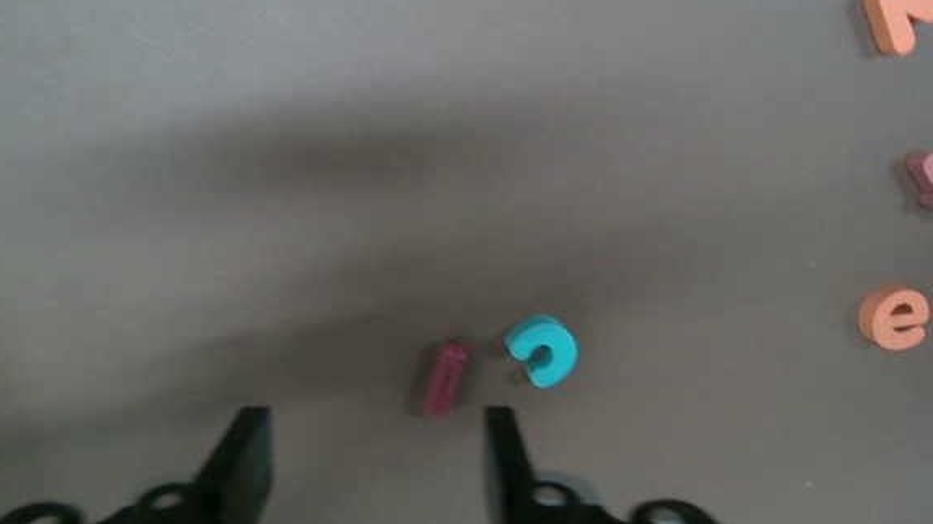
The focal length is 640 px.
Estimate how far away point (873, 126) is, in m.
0.238
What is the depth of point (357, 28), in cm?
20.2
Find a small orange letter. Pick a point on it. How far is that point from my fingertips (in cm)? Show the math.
Where the fingertips would meet: at (375, 438), depth ≈ 16.4 cm
Small orange letter: at (894, 310), depth ≈ 25.4 cm
Forward = object depth − fingertip depth = 25.4 − 16.4 = 9.0 cm
Right of the fingertips ≈ 20.4 cm
Down from the fingertips ≈ -1.7 cm
Distance = √(forward² + right² + down²) = √(9.0² + 20.4² + (-1.7)²) = 22.4 cm
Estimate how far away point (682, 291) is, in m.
0.238
